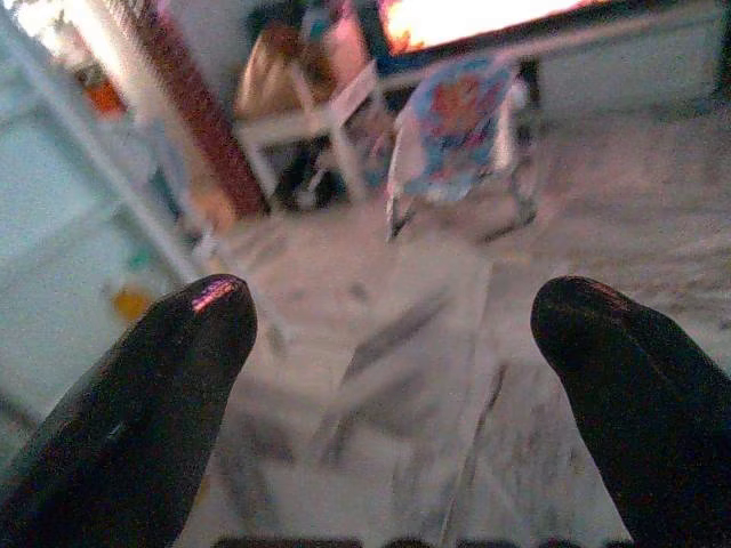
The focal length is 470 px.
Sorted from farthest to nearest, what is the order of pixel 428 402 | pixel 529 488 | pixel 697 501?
pixel 428 402, pixel 529 488, pixel 697 501

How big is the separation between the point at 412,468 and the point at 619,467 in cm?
93.1

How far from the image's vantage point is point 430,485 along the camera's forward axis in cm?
89.7

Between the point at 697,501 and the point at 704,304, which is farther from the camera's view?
the point at 704,304

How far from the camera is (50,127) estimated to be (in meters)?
0.762

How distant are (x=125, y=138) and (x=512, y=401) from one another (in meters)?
0.971

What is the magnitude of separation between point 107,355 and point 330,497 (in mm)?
985

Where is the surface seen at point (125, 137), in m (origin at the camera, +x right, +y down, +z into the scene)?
(-0.503, -0.281, 0.956)

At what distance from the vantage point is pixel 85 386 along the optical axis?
0.064 meters

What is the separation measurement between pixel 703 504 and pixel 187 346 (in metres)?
0.077

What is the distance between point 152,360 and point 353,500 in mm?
965

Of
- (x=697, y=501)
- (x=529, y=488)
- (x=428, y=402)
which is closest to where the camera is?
(x=697, y=501)

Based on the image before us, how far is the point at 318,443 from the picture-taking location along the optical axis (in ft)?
3.474

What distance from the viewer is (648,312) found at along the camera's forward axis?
0.260 ft

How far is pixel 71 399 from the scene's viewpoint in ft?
0.206

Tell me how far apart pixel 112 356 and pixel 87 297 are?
0.949 m

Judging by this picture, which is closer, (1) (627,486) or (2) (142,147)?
(1) (627,486)

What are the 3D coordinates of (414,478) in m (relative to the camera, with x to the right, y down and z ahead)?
(0.090, 0.406, 0.917)

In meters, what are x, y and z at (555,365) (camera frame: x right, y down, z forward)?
(0.040, 0.020, 0.100)

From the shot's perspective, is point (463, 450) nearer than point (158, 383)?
No

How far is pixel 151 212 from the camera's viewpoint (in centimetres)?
88.9

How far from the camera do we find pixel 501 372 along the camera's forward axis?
102.6 cm

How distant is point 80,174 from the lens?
823 mm
